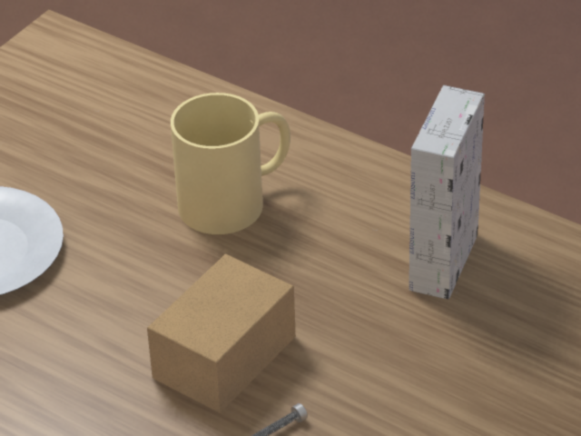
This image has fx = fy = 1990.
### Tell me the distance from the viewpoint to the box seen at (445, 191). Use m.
1.74

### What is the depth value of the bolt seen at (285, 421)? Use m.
1.70

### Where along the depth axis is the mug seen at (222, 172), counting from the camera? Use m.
1.85

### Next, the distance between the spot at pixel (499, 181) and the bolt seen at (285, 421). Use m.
1.40

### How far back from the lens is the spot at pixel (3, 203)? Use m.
1.92

